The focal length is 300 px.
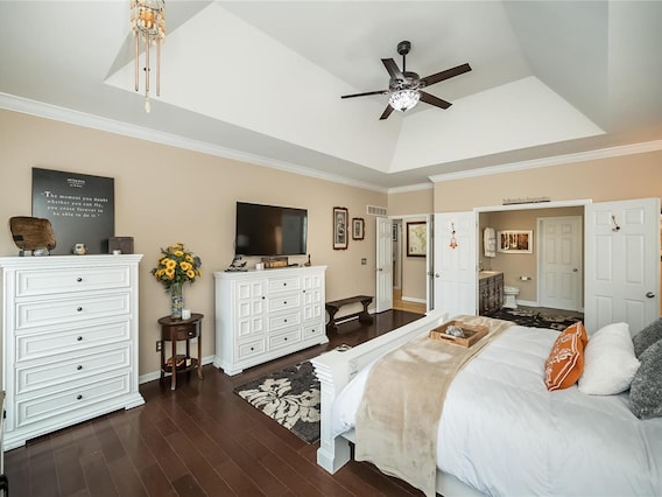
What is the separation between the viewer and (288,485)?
1.86 metres

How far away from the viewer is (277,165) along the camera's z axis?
447 cm

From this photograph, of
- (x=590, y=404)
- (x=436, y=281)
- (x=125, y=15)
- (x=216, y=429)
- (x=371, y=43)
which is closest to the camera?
(x=590, y=404)

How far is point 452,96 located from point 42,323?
4934mm

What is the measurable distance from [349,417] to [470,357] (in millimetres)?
909

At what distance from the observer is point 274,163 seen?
4.42 m

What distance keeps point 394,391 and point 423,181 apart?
16.4 feet

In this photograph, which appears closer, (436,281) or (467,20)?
(467,20)

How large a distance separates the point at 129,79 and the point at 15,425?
2.79m

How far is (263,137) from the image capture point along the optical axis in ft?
11.3

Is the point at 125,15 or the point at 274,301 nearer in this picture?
the point at 125,15

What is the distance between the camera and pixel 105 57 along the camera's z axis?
2.06 m

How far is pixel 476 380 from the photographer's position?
1723mm

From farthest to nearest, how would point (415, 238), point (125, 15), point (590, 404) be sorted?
1. point (415, 238)
2. point (125, 15)
3. point (590, 404)

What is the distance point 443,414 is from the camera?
1588 mm

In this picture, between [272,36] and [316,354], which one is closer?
[272,36]

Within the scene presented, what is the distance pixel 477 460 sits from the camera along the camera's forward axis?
1.47 meters

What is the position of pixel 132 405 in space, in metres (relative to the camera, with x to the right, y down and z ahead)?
(-1.82, 1.43, 2.68)

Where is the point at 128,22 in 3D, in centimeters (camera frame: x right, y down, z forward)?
(-131, -146, 189)

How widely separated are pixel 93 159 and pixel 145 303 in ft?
5.09

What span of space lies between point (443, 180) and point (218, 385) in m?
4.82

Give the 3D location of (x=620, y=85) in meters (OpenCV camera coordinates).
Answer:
(2.41, -1.35, 2.54)

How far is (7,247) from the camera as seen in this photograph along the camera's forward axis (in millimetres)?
2475
